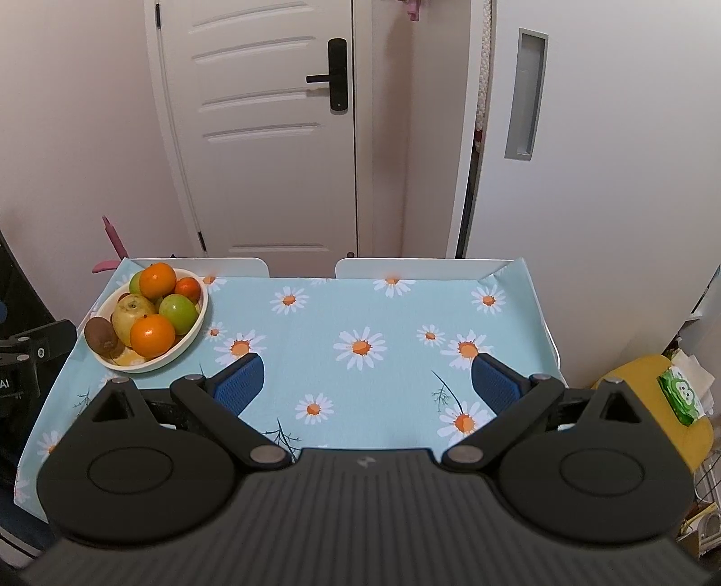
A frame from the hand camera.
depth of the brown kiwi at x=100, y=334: 33.5 centimetres
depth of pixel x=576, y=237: 53.3 centimetres
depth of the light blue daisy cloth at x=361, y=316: 45.0 centimetres
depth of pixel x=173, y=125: 114.7 centimetres
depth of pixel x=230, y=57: 99.1 centimetres
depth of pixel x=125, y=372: 35.3 centimetres
